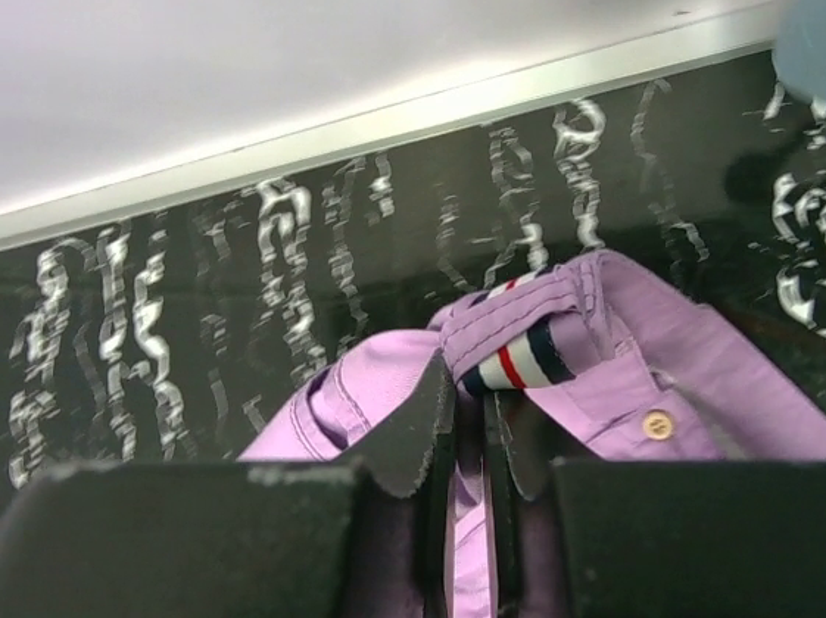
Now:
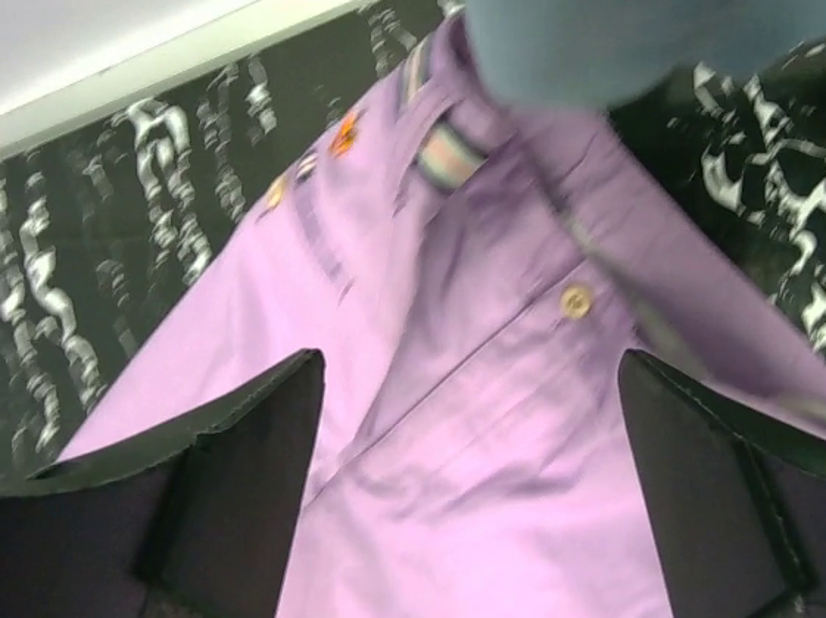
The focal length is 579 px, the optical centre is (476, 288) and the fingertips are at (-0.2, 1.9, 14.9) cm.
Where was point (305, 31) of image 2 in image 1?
[432, 136]
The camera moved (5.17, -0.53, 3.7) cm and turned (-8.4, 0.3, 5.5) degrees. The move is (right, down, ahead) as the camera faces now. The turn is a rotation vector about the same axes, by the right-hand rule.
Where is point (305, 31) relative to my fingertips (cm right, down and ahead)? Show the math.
Match in image 1: (432, 136)
Lens distortion: small
Without the rotation = (432, 136) rotated by (8.4, -0.3, -5.5) degrees = (407, 46)
Disparity in x = 407 - 305 = 102 px
Pixels from centre = 407 - 476 = -69 px
Depth = (focal length × move right - pixels from centre × move ahead) / disparity = (579 × 5.17 - (-69) × 3.7) / 102 = (2993.43 - (-255.3)) / 102 = 3248.73 / 102 = 31.9 cm
Right of the camera ≈ -9.5 cm
Down from the camera ≈ -14.3 cm
From the fingertips = (right, down, depth) - fingertips = (-9.5, -14.3, 31.9) - (-0.2, 1.9, 14.9) = (-9.3, -16.2, 17.0) cm
Is that point where the fingertips would close? no
